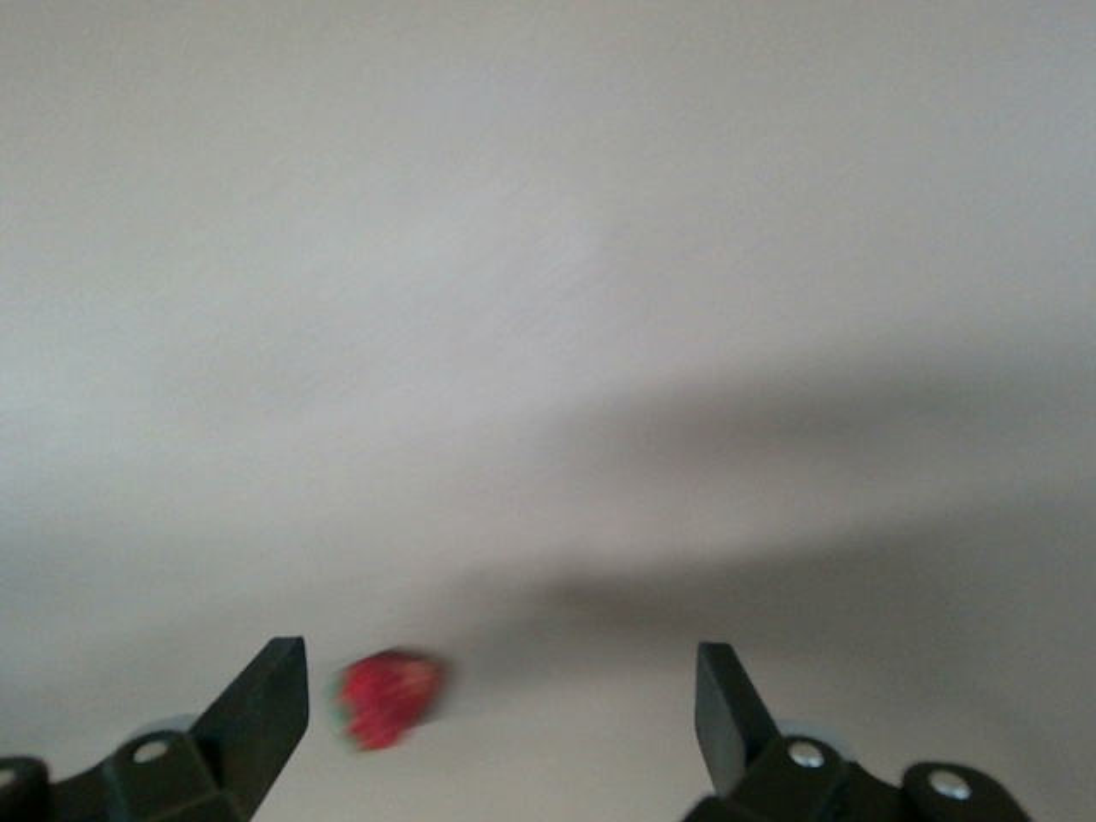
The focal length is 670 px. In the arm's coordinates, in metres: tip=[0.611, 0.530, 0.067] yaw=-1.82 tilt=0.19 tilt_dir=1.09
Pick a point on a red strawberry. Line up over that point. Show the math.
Red strawberry: pixel (389, 689)
Where the gripper would land: (555, 571)
Offset right in the image ~ -0.061 m
Offset up in the image ~ -0.048 m
Image right, in the arm's axes = (cos(yaw), sin(yaw)) = (cos(-1.82), sin(-1.82)) = (-0.247, -0.969)
Image up, in the arm's axes = (-sin(yaw), cos(yaw)) = (0.969, -0.247)
Move = offset right * image right + offset up * image up = -0.061 * (-0.247, -0.969) + (-0.048) * (0.969, -0.247) = (-0.031, 0.071) m
Target = tip + move = (0.611, 0.530) + (-0.031, 0.071) = (0.580, 0.601) m
Distance to move = sqrt((-0.031)**2 + 0.071**2) = 0.077 m
Lined up to begin with (within 0.02 m)? 0.077 >= 0.02, so no
